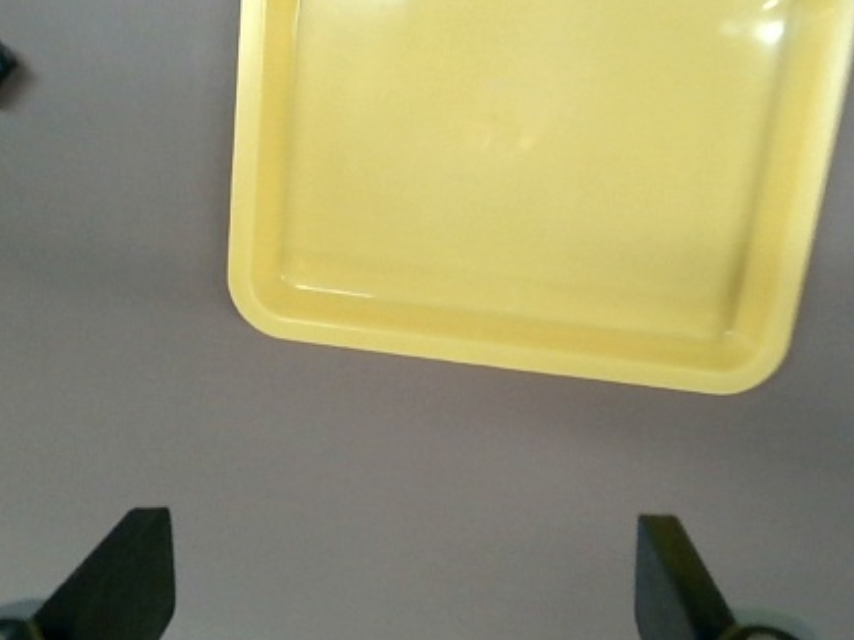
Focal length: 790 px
How much more must the gripper move forward for its fingers to be level with the yellow tray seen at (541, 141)?
The yellow tray is 318 mm ahead.
Lining up with the yellow tray — what's the left/right and up/down move for the gripper?
That's 60 mm to the right and 84 mm up.
